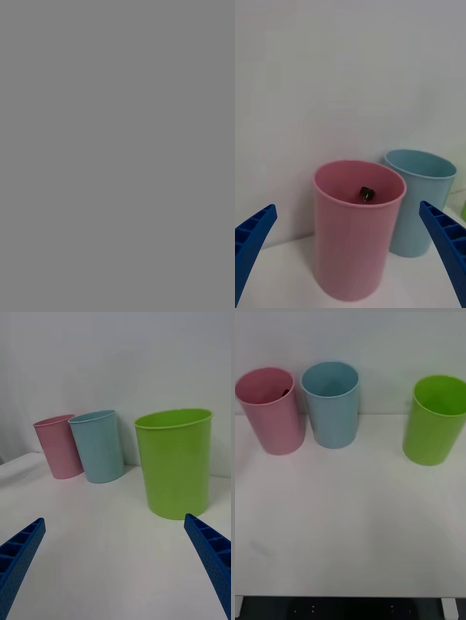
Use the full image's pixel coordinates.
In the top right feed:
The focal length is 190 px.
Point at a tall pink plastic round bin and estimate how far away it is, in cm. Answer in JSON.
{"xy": [359, 231], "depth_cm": 28.4}
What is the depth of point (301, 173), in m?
0.415
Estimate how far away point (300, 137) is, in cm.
38.6
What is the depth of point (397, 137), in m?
0.502
